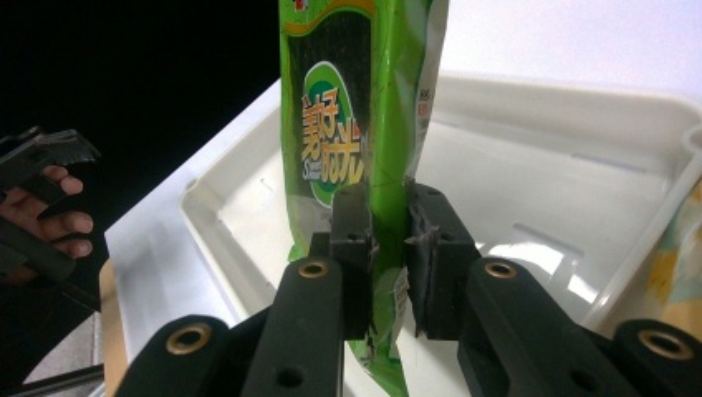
So how far away from us is the green seaweed packet at pixel (351, 141) in this picture?
11.6 cm.

Where along the depth axis is the spot at pixel (585, 167), counting from the camera?
19.2 cm.

how far away is the spot at pixel (37, 204) from the camera in this shot
30.5 cm.

If I'm looking through this camera, how far away is the spot at pixel (479, 311)?
6.6 cm.

What is the direct line distance between the green seaweed packet at pixel (351, 141) and the spot at pixel (585, 167)?
14.7 cm.

dist the spot at pixel (37, 204) to the spot at pixel (303, 45)?
31.8 cm.

Is the spot at pixel (303, 45) or the spot at pixel (550, 234) the nearer one?
The spot at pixel (303, 45).

The spot at pixel (522, 28) — depth?
30.6 cm.

